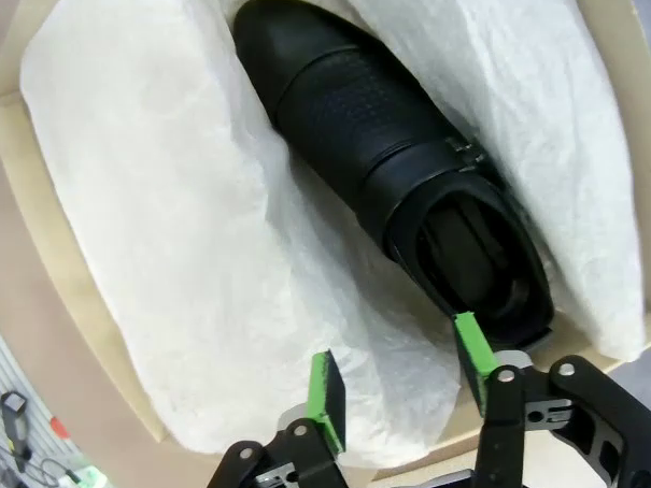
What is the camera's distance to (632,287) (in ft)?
0.57

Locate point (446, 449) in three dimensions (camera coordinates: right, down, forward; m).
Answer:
(0.122, 0.207, 0.344)

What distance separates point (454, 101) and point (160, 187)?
0.15 m

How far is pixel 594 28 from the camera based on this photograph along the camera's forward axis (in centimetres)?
16.9

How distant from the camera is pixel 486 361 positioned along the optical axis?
111 millimetres

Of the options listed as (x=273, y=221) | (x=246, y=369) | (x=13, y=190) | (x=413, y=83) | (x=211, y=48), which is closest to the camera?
(x=211, y=48)

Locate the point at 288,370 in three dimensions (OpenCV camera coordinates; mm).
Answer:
(-18, 63, 188)

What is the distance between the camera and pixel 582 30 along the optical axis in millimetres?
151

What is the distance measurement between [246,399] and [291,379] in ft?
0.14

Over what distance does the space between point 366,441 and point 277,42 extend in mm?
206

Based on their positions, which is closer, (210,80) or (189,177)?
(210,80)

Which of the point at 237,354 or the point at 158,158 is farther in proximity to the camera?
the point at 237,354

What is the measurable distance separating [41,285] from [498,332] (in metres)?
0.39

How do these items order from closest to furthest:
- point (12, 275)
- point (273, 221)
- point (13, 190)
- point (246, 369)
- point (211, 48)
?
point (211, 48) < point (273, 221) < point (246, 369) < point (13, 190) < point (12, 275)

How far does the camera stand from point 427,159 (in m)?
0.16

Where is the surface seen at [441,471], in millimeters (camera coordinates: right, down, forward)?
(116, 226, 332)

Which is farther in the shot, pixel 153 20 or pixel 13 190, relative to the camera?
pixel 13 190

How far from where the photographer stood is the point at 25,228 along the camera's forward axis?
0.29 meters

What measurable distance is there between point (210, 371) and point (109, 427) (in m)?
0.26

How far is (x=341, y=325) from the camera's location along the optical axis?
0.18m

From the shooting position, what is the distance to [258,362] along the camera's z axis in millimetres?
195

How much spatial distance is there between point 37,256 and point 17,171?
0.344ft

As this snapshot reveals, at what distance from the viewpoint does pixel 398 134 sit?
0.17 m
